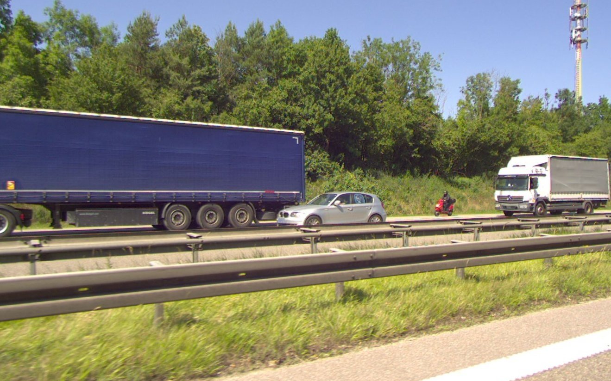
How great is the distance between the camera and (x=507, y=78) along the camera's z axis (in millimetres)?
65255

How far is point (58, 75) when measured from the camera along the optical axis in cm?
2904

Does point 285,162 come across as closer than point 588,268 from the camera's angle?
No

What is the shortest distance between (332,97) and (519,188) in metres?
14.6

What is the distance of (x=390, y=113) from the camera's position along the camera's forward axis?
38823 millimetres

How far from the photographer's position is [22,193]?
14.0 m

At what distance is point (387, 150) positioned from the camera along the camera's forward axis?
1631 inches

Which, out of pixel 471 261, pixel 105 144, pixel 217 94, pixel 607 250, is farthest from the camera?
pixel 217 94

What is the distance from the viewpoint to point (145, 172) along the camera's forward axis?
16.1 metres

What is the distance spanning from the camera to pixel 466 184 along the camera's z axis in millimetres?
42651

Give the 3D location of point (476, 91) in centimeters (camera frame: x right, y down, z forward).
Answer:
(2461, -1373, 6644)

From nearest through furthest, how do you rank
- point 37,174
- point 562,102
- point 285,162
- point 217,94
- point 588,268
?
1. point 588,268
2. point 37,174
3. point 285,162
4. point 217,94
5. point 562,102

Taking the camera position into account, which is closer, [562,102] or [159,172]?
[159,172]

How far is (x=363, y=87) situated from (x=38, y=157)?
93.9 feet

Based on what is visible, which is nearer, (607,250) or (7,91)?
(607,250)

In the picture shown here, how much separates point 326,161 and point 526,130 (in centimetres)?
3984

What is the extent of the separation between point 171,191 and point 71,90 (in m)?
14.1

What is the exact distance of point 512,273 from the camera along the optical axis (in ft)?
20.6

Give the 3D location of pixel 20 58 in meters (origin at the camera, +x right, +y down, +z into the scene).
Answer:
(-17.64, -7.90, 27.24)

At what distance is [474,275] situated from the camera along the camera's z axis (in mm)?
6073

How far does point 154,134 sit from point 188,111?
1688 cm

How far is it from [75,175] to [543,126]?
205 feet

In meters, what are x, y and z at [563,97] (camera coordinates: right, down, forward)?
(35.90, -12.52, 64.99)
